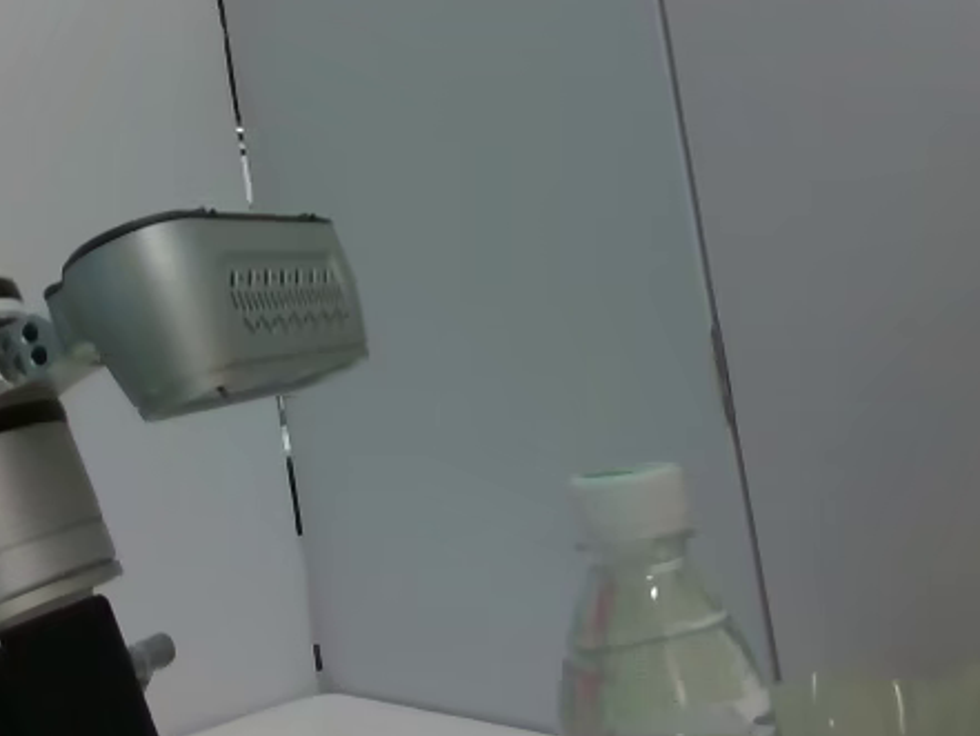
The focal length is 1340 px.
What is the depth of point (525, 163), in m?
0.734
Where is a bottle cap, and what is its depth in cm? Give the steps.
Position in the image: (627, 503)
Edges: (579, 512), (685, 497)
Apparent span = sqrt((685 - 579)**2 + (512 - 497)**2) = 107 px
Actual span ~ 2.9 cm
Distance = focal length * actual span / apparent span = 1340 * 2.9 / 107 = 36.3 cm
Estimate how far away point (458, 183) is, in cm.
78.0
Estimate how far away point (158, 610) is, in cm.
88.4
